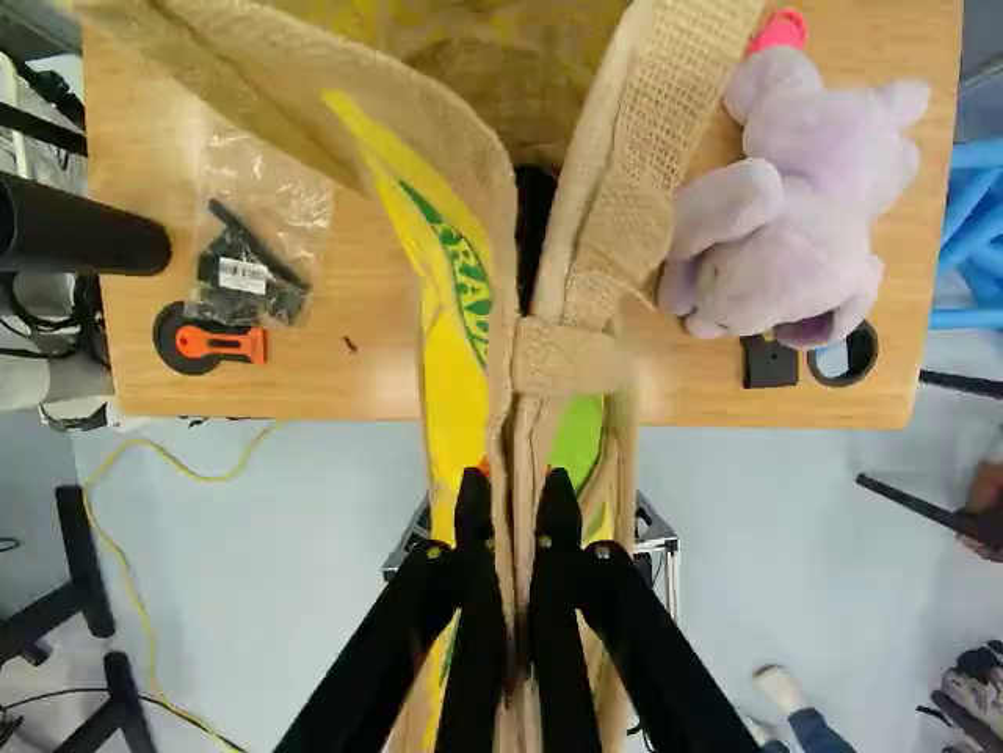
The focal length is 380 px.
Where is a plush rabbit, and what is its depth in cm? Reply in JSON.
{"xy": [771, 243], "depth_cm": 29.7}
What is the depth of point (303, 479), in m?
1.248
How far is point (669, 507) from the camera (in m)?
1.284
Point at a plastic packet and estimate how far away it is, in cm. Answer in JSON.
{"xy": [262, 220], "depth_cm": 44.0}
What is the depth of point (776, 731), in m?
1.381
